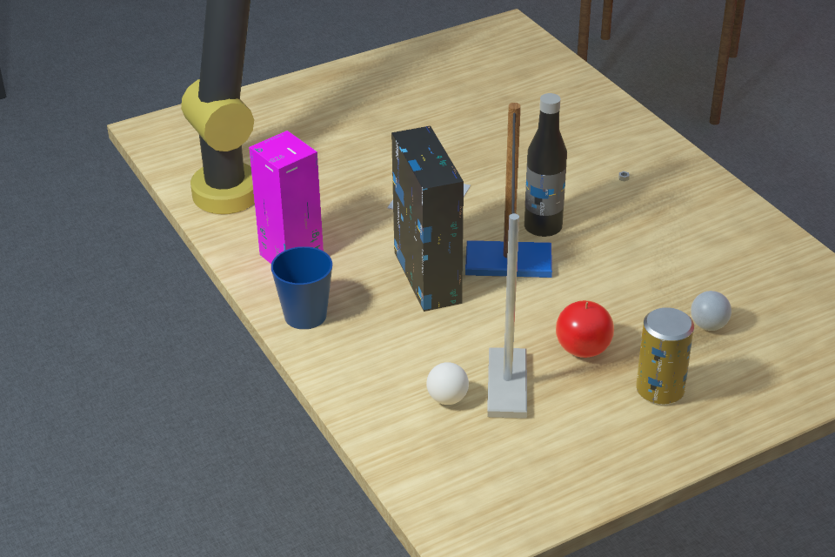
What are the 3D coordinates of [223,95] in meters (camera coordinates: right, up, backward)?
(-0.293, 0.277, -2.186)

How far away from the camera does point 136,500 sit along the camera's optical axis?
2.894 m

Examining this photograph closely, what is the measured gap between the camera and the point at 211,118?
2180 millimetres

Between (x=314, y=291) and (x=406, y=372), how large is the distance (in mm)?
172

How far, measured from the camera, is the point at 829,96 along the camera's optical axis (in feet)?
13.369

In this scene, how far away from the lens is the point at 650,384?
1.924 metres

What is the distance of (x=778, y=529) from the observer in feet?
9.252

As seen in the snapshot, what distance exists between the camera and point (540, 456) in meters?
1.870

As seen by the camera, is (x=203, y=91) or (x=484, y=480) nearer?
(x=484, y=480)

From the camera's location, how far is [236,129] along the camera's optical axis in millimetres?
2214

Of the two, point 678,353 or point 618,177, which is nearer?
point 678,353

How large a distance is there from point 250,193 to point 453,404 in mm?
556

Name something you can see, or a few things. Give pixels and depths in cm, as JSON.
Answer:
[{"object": "ball", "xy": [711, 311], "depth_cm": 202.4}]

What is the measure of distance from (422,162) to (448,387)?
1.068 ft

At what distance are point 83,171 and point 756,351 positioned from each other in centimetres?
228.0

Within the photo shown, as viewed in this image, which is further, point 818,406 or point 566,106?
point 566,106

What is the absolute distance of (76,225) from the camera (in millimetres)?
3624

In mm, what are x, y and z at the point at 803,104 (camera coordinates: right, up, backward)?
(1081, 489, -4043)
